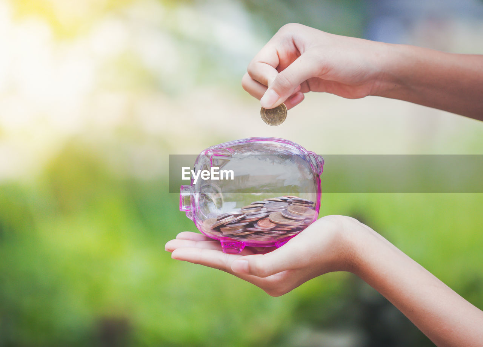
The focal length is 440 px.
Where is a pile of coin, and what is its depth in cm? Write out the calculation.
Location: (264, 219)
Endpoints: (203, 230), (314, 211)
Apparent size = sqrt((314 - 203)**2 + (230 - 211)**2) = 113 px
Physical size ~ 8.9 cm
Depth = focal length * physical size / apparent size = 440 * 8.9 / 113 = 34.7 cm
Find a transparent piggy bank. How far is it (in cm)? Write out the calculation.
Location: (253, 192)
Endpoints: (179, 205), (320, 181)
Apparent size = sqrt((320 - 179)**2 + (205 - 181)**2) = 143 px
Physical size ~ 11.5 cm
Depth = focal length * physical size / apparent size = 440 * 11.5 / 143 = 35.4 cm
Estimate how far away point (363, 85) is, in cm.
43.0
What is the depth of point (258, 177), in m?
0.35
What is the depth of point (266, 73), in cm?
40.2
